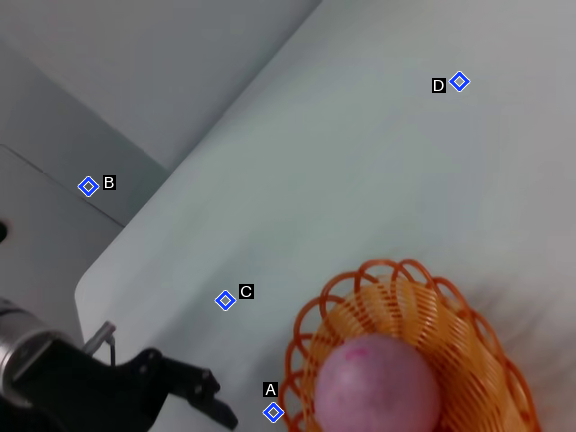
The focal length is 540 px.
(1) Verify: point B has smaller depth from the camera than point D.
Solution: No.
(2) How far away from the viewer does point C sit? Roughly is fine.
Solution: Point C lies at roughly 20 inches from the camera.
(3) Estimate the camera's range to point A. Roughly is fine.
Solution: Point A is at a depth of 15 inches.
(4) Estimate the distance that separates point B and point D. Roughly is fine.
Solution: Between point B and point D, the distance is 32 inches.
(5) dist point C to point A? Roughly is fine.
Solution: The distance of point C from point A is about 6 inches.
